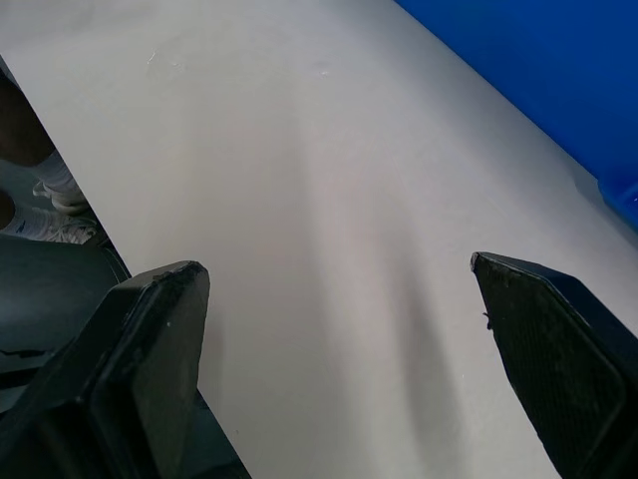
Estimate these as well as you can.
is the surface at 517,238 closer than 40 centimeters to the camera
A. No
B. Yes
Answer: B
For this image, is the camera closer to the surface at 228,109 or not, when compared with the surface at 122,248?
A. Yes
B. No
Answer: B
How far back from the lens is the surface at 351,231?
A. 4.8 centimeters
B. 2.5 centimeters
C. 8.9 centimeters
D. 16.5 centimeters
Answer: D
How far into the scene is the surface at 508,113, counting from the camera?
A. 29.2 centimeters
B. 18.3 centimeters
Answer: B
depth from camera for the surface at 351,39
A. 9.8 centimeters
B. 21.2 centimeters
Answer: B
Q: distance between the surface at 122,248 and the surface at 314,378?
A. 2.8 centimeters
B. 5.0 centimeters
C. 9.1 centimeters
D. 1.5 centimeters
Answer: C
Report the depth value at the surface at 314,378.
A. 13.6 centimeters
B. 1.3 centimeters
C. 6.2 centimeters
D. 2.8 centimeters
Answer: A
